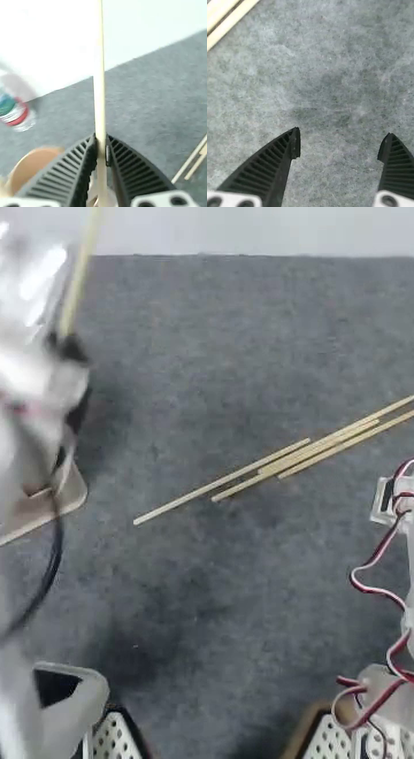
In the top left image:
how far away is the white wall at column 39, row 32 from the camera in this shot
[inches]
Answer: 16.6 in
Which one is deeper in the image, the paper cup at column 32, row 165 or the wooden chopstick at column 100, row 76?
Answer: the paper cup
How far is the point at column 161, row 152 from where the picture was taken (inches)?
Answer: 15.0 in
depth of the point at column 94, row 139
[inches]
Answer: 4.8 in
